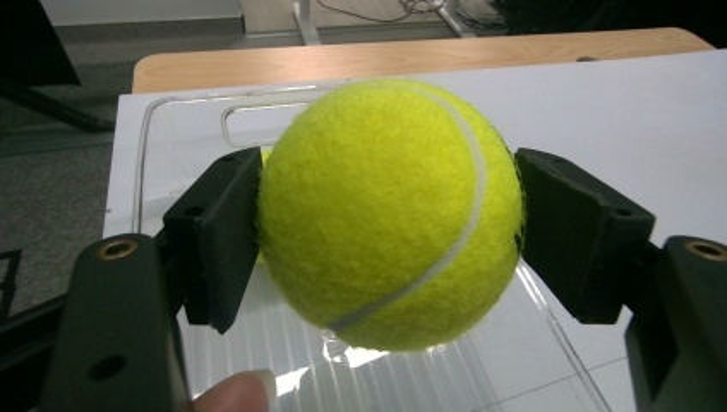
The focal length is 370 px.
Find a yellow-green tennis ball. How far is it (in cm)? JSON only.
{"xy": [390, 201], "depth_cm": 7.9}
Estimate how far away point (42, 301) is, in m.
0.83
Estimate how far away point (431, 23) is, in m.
1.92
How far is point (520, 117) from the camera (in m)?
0.36
